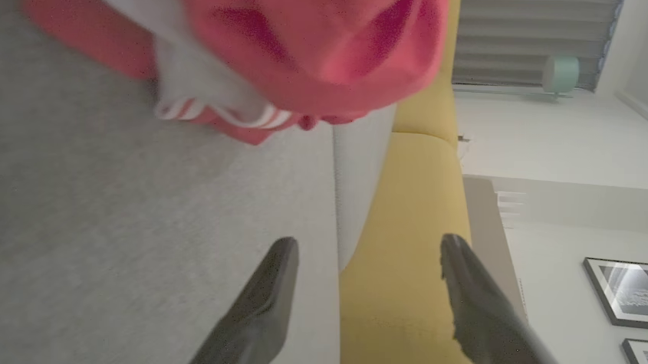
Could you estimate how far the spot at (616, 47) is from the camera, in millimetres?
3140 millimetres

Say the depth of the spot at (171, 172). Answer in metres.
0.161 metres

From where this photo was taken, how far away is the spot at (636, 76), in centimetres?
311.1 centimetres

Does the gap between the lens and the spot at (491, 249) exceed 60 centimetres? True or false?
true

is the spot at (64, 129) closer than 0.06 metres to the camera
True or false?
false

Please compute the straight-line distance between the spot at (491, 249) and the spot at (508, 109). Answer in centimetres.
187.5 centimetres

